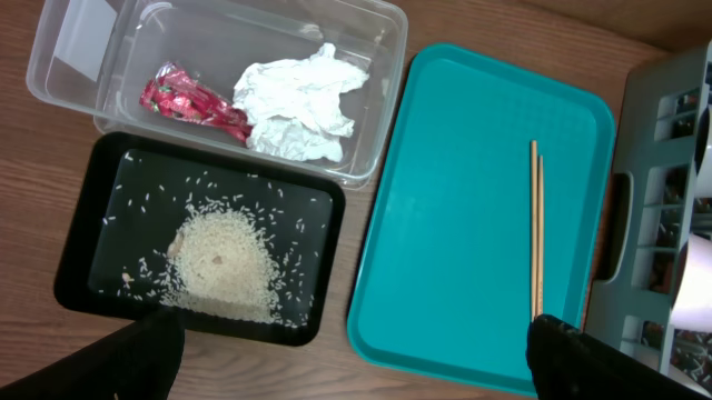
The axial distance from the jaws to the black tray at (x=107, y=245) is 266mm.
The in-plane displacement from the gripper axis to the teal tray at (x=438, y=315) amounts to 104mm right and 259mm down.
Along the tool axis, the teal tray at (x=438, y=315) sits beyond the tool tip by 277mm.
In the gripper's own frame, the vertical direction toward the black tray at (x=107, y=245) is down.
